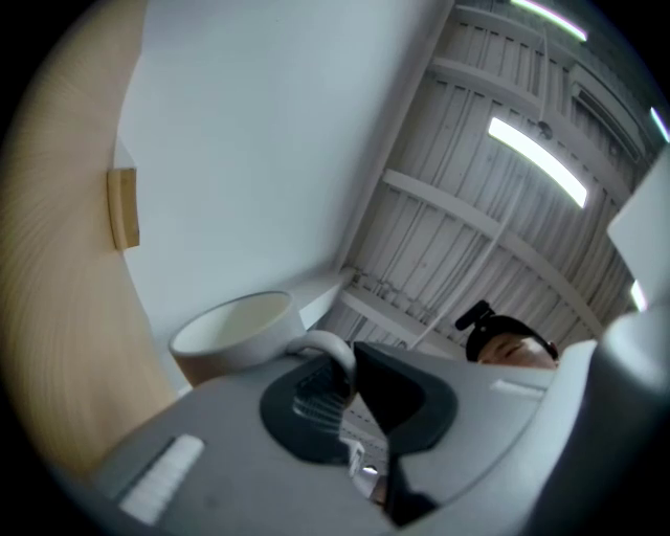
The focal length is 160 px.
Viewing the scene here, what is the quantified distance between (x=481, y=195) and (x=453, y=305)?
1372mm

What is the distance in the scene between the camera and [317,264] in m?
1.67

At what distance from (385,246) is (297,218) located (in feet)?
4.22

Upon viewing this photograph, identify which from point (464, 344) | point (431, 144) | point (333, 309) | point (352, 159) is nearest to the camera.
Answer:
point (352, 159)

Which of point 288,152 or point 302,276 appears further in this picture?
point 302,276

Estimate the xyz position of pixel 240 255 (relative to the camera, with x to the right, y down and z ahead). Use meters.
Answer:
(-0.600, -0.054, 0.818)

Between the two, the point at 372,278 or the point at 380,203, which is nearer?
the point at 380,203

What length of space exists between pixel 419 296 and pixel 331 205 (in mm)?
1595

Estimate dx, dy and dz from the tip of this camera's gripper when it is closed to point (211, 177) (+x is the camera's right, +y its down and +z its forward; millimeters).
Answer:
(-560, -422, 386)

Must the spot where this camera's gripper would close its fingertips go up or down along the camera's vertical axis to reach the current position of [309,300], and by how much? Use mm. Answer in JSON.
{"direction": "down", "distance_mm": 276}

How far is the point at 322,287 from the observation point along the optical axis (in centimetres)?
165.2

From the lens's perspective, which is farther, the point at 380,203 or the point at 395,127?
the point at 380,203

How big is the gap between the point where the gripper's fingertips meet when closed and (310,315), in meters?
1.57

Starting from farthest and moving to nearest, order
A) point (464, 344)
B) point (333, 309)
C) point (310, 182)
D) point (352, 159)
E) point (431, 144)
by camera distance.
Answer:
point (333, 309), point (464, 344), point (431, 144), point (352, 159), point (310, 182)

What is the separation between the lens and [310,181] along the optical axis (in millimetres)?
986

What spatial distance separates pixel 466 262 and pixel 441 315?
708 millimetres

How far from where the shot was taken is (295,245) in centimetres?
121.2

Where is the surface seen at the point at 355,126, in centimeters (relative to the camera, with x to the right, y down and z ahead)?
(8.9, -107.7, 98.4)

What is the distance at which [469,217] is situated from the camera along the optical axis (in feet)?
4.12

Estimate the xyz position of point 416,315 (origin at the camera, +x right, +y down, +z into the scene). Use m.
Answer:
(1.015, 0.711, 2.048)

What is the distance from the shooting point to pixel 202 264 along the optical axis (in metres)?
0.63

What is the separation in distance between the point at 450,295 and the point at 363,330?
146.5cm

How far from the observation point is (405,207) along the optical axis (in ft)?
5.82

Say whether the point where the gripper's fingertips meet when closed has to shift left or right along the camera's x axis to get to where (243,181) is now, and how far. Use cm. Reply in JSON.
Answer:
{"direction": "left", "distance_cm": 48.9}

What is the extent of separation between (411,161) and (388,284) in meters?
1.60

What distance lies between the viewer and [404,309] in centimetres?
210.8

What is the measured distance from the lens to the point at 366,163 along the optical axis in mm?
1403
